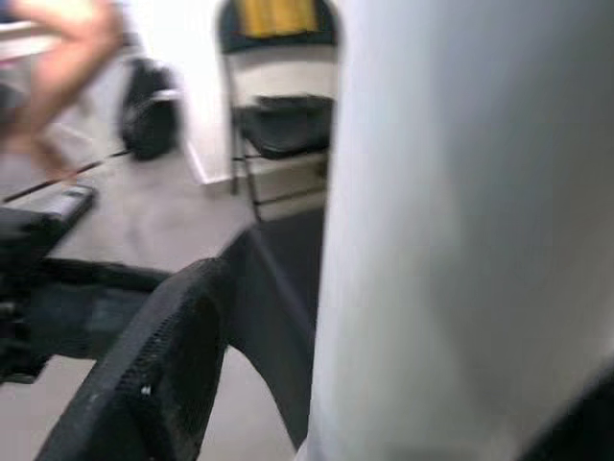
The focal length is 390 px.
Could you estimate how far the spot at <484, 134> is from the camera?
6.0 cm
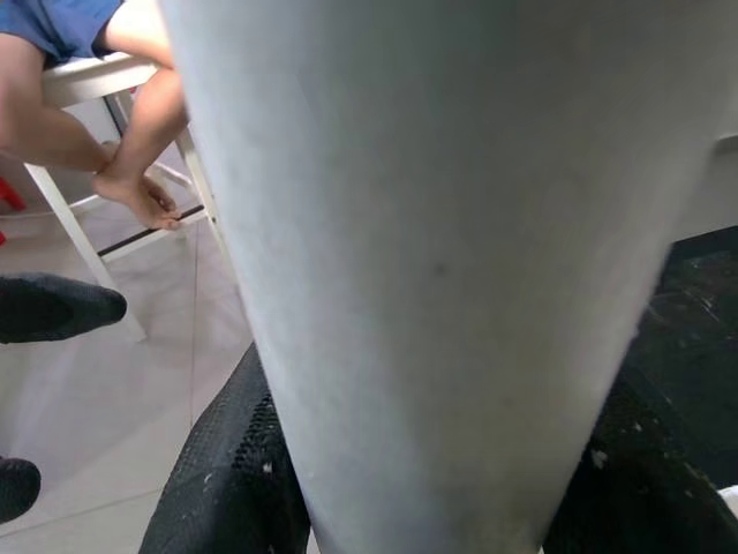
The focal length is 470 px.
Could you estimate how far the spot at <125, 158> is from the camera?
89.7 cm
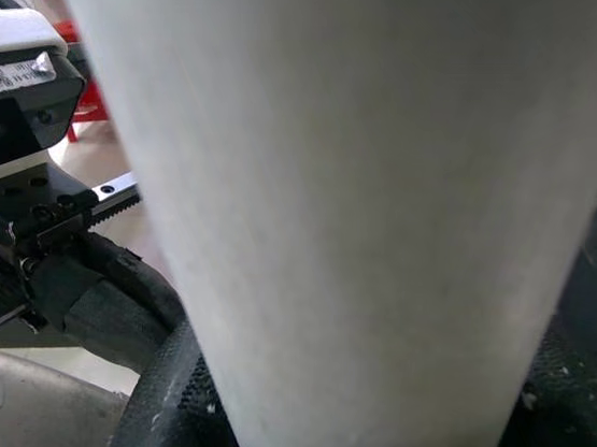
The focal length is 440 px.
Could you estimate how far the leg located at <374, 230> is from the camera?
4.6 cm
